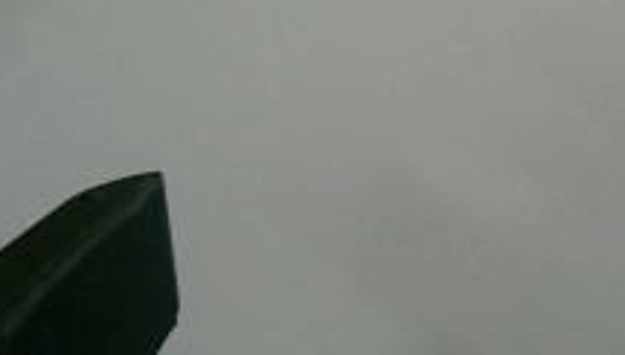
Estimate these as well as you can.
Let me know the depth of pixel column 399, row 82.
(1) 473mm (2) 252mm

2

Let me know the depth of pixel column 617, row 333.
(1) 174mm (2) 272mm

1

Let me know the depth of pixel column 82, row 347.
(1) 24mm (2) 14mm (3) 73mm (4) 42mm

3

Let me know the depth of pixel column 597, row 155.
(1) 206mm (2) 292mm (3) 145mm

1

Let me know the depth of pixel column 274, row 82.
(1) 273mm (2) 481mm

1

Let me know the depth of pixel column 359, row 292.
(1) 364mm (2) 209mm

2

